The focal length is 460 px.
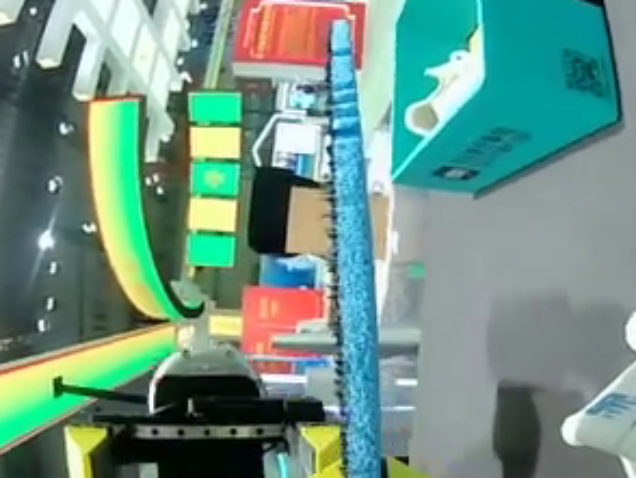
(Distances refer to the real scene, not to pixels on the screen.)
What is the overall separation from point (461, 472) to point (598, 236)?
449 millimetres

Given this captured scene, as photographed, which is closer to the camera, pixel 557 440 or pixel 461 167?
pixel 557 440

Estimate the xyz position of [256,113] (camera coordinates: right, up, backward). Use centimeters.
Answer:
(-108.3, 217.3, -769.7)

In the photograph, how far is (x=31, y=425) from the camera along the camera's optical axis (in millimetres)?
5553

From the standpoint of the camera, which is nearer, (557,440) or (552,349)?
(557,440)

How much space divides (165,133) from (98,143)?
1.371 meters

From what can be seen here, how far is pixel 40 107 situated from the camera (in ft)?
18.847

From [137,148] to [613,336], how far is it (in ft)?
24.540

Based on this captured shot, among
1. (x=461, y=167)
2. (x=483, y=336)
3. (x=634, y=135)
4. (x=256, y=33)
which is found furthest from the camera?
(x=256, y=33)

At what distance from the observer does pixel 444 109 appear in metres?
0.521

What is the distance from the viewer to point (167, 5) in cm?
770.9

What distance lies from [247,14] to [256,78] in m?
1.190

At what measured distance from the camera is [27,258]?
5873 millimetres

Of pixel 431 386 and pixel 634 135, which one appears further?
pixel 431 386

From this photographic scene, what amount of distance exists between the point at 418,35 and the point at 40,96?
6.821m

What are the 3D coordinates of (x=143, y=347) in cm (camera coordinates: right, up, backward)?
(-334.1, -195.1, -810.9)

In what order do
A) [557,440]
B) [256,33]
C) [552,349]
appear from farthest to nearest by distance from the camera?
[256,33] → [552,349] → [557,440]

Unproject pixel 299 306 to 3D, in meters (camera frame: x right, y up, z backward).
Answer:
(-0.286, -1.011, -6.947)

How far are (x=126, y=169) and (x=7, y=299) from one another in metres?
2.763

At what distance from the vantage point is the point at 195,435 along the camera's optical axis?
0.222 meters

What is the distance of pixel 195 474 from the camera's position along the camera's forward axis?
0.749ft

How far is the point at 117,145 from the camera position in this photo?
683.9cm

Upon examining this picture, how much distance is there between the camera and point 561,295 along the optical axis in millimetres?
422
